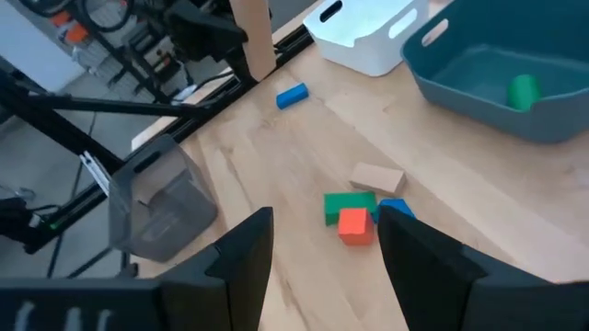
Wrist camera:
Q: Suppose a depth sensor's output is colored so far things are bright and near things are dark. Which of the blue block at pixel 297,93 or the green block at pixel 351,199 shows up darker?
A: The green block.
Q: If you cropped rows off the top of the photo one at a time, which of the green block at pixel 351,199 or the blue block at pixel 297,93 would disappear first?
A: The blue block.
